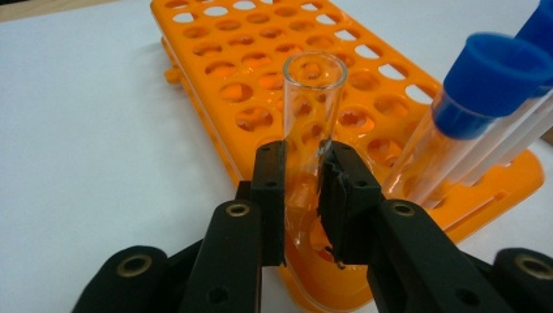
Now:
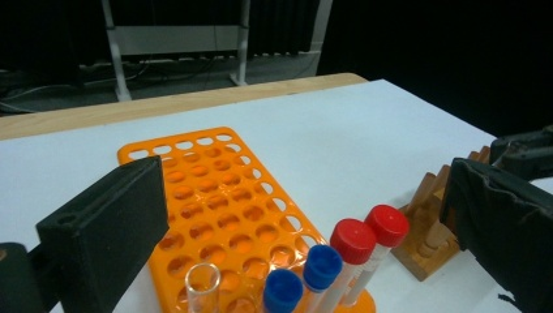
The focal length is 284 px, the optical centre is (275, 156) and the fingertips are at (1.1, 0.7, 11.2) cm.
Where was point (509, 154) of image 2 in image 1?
out of view
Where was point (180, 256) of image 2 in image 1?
[254, 107]
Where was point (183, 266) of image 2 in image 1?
[261, 120]
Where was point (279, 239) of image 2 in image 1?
[383, 87]
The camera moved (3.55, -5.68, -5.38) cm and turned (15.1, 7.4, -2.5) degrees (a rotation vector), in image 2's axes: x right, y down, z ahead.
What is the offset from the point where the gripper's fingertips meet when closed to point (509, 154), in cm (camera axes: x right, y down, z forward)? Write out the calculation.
Match in image 1: out of view, so can't triangulate
Depth by eye ≈ 21.1 cm
Right of the camera ≈ 17.6 cm
Down from the camera ≈ -0.1 cm
From the fingertips = (right, down, depth) − fingertips = (17.6, -0.1, 21.1) − (1.1, 0.7, 11.2) = (16.5, -0.8, 9.9) cm
Between the fingers? no
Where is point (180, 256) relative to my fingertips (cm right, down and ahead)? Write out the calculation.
Match in image 1: (254, 107)
Lens distortion: small
With the camera's turn undone = (254, 107) rotated by (-15.1, -7.4, 2.5) degrees = (217, 181)
Disparity in y = 181 − 256 = -75 px
Pixels from centre = 181 − 156 = 25 px
Depth = (focal length × move down − pixels from centre × move ahead) ÷ disparity = (284 × (-5.68) − 25 × (-5.38)) ÷ (-75) = (-1613.12 − (-134.5)) ÷ (-75) = -1478.62 ÷ (-75) = 19.7 cm
Right of the camera = (x − centre x) × depth ÷ focal length = (180 − 275) × 19.7 ÷ 284 = -6.6 cm
Down from the camera = (y − centre y) × depth ÷ focal length = (256 − 156) × 19.7 ÷ 284 = 6.9 cm
From the fingertips = (right, down, depth) − fingertips = (-6.6, 6.9, 19.7) − (1.1, 0.7, 11.2) = (-7.7, 6.2, 8.5) cm
Between the fingers? no
